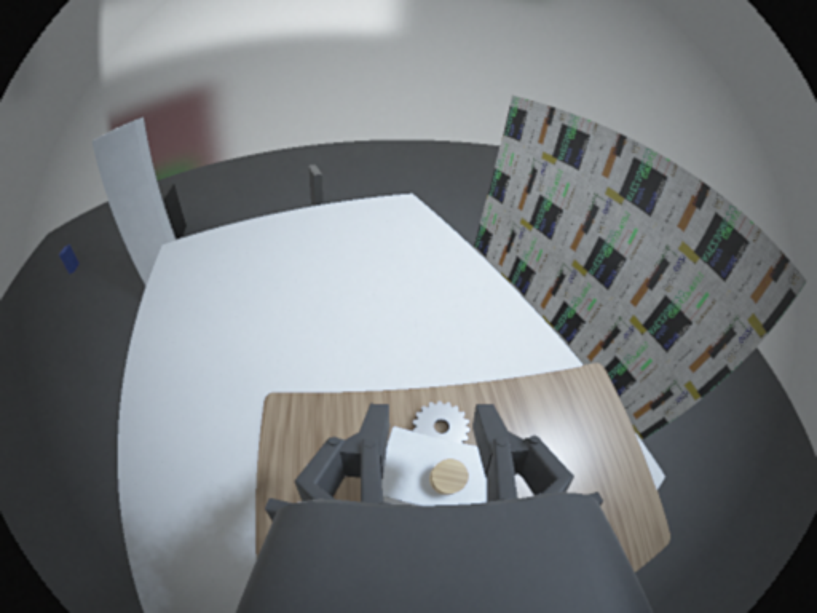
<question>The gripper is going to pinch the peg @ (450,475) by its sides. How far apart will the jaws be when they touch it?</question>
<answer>24 millimeters</answer>
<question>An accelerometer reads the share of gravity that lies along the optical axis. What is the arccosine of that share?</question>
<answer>45 deg</answer>
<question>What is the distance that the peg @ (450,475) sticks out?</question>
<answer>10 millimeters</answer>
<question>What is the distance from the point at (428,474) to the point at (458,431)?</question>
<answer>88 millimeters</answer>
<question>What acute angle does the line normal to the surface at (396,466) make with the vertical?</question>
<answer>0 deg</answer>
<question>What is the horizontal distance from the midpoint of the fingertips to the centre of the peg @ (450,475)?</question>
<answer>30 millimeters</answer>
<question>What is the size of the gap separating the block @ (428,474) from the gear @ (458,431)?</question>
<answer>8 millimeters</answer>
